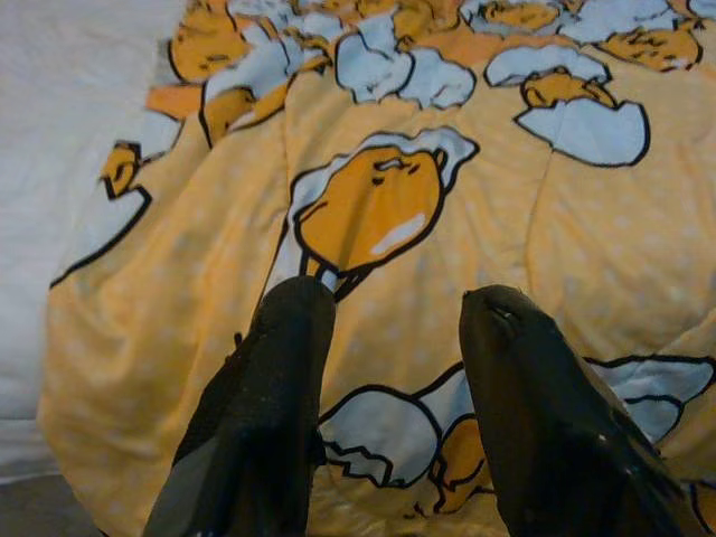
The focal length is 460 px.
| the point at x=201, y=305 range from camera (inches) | 13 |
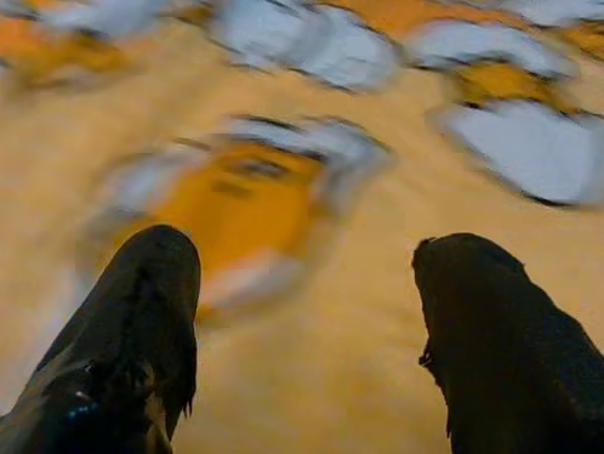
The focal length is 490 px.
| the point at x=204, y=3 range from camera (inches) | 19 |
